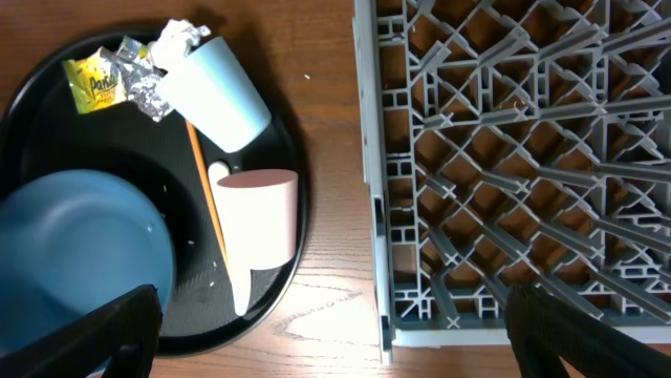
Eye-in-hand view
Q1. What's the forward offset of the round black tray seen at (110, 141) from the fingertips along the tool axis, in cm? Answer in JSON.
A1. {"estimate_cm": 28.9}

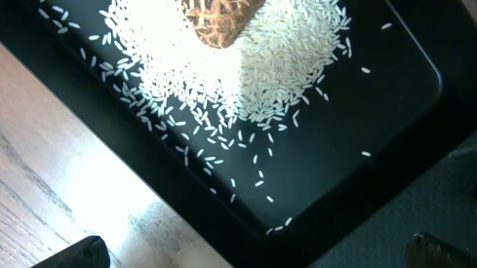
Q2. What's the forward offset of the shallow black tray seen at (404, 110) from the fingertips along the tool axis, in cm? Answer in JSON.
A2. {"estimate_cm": 12.8}

